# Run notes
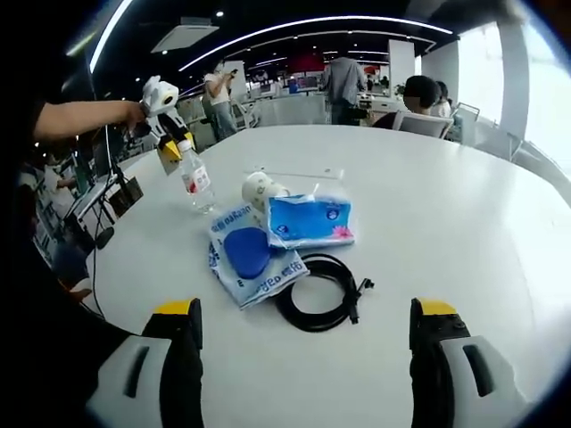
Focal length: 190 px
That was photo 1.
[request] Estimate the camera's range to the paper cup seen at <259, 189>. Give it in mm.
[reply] ~377mm
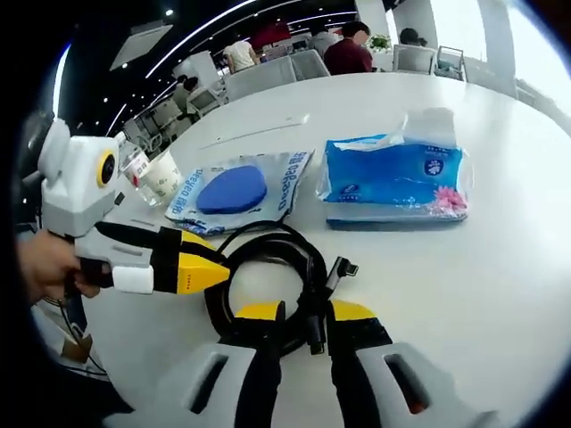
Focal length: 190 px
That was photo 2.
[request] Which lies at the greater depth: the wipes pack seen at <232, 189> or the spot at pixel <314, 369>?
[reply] the wipes pack seen at <232, 189>
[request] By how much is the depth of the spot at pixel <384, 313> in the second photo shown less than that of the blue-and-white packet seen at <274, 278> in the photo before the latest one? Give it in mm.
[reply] 141mm
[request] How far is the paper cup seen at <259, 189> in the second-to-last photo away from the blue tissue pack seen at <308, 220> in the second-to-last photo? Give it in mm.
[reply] ~132mm
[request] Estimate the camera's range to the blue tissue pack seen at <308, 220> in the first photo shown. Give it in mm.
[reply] ~312mm
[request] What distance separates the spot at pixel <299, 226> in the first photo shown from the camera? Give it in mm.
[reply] ~308mm
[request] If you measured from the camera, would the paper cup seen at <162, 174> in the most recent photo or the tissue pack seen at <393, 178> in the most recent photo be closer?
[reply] the tissue pack
